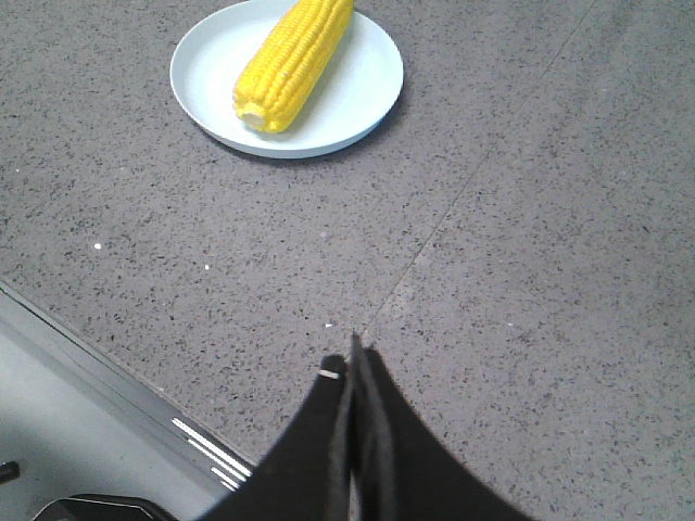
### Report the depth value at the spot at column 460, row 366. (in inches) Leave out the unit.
12.6

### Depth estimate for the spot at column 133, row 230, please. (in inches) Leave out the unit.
14.2

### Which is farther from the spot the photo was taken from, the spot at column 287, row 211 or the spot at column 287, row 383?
spot at column 287, row 211

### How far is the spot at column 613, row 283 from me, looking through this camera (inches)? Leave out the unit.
14.0

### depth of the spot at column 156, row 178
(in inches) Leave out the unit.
15.2

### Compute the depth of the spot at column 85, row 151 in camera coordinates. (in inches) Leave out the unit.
15.6

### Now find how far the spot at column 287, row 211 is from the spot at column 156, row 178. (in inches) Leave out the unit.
3.9

